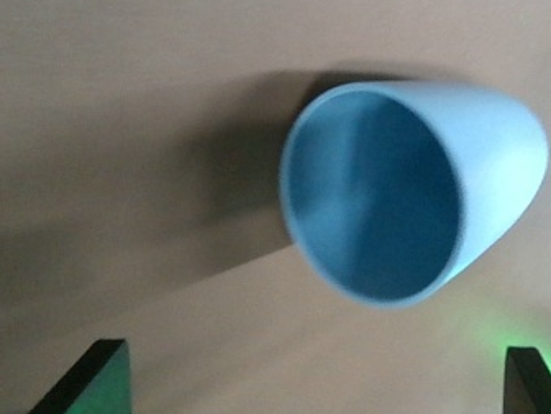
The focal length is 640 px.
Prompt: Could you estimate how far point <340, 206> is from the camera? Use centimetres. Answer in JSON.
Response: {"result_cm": 25.7}

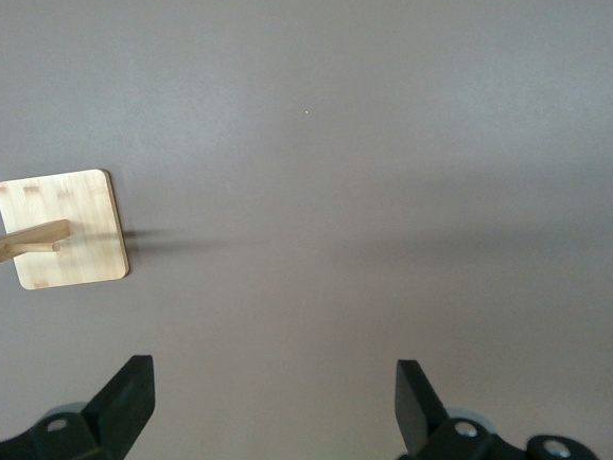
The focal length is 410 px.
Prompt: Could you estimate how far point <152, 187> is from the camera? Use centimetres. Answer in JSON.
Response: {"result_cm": 57.4}

